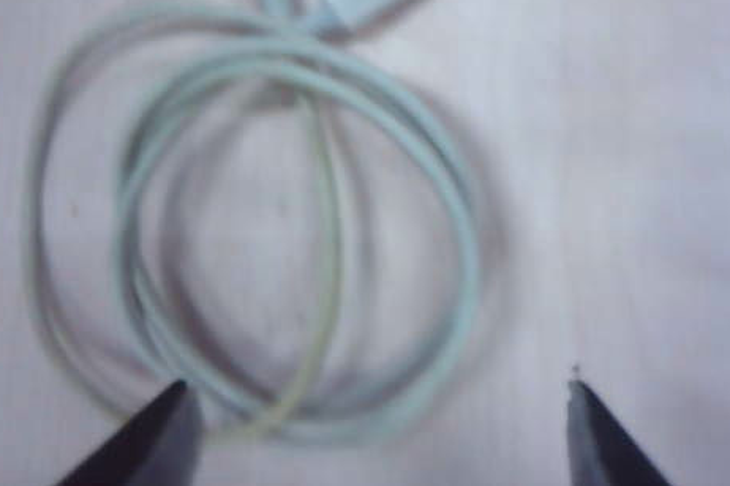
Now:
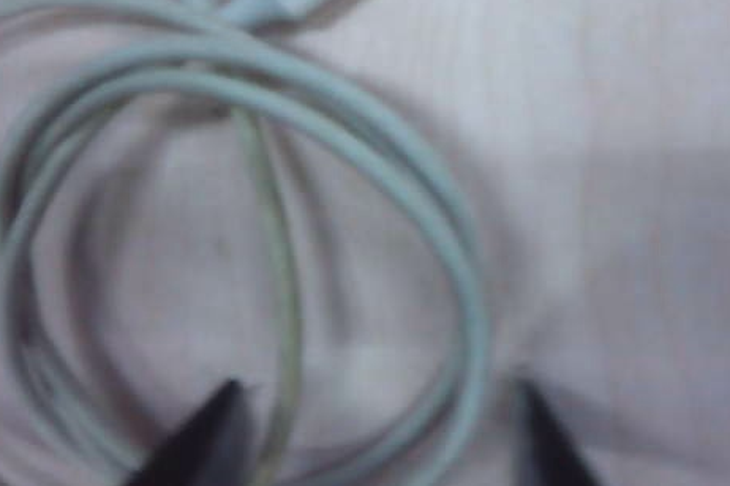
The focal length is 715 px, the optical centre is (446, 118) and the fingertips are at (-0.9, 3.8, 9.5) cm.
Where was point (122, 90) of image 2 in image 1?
[220, 77]
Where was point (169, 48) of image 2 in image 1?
[257, 45]
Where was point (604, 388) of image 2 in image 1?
[569, 322]
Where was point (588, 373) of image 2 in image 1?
[558, 309]
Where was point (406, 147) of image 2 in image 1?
[427, 125]
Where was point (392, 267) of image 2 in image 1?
[412, 225]
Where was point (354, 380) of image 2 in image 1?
[378, 314]
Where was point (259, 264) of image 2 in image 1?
[311, 221]
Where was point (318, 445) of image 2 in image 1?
[347, 364]
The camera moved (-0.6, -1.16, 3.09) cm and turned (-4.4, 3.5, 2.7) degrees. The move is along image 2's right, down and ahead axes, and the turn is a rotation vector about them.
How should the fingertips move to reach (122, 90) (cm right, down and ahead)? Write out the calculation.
In image 1: (220, 77)
Lens distortion: small
Without the rotation = (220, 77) rotated by (4.4, -3.5, -2.7) degrees = (166, 32)
Parallax in y = 32 − 90 = -58 px
Pixels from centre = 32 − 118 = -86 px
Depth = (focal length × move down − pixels from centre × move ahead) ÷ parallax = (715 × (-1.16) − (-86) × 3.09) ÷ (-58) = (-829.4 − (-265.74)) ÷ (-58) = -563.66 ÷ (-58) = 9.7 cm
Right of the camera = (x − centre x) × depth ÷ focal length = (122 − 446) × 9.7 ÷ 715 = -4.4 cm
Down from the camera = (y − centre y) × depth ÷ focal length = (90 − 118) × 9.7 ÷ 715 = -0.4 cm
Offset = (right, down, depth) − fingertips = (-4.4, -0.4, 9.7) − (-0.9, 3.8, 9.5) = (-3.5, -4.2, 0.2) cm
Between the fingers? no
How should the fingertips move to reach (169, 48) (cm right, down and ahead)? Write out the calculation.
In image 1: (257, 45)
Lens distortion: small
Without the rotation = (257, 45) rotated by (4.4, -3.5, -2.7) degrees = (202, -3)
Parallax in y = -3 − 48 = -51 px
Pixels from centre = -3 − 118 = -121 px
Depth = (focal length × move down − pixels from centre × move ahead) ÷ parallax = (715 × (-1.16) − (-121) × 3.09) ÷ (-51) = (-829.4 − (-373.89)) ÷ (-51) = -455.51 ÷ (-51) = 8.9 cm
Right of the camera = (x − centre x) × depth ÷ focal length = (169 − 446) × 8.9 ÷ 715 = -3.4 cm
Down from the camera = (y − centre y) × depth ÷ focal length = (48 − 118) × 8.9 ÷ 715 = -0.9 cm
Offset = (right, down, depth) − fingertips = (-3.4, -0.9, 8.9) − (-0.9, 3.8, 9.5) = (-2.5, -4.7, -0.6) cm
Between the fingers? no
